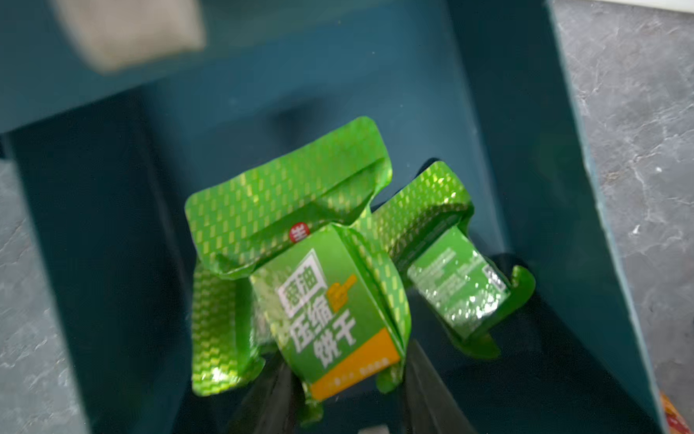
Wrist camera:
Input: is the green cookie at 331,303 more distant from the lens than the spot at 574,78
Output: No
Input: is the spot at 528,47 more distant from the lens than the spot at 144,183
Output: No
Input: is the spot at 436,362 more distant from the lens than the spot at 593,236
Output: Yes
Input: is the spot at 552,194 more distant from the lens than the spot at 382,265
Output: Yes
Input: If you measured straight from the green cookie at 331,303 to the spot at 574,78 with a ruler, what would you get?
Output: Looks like 267 mm.
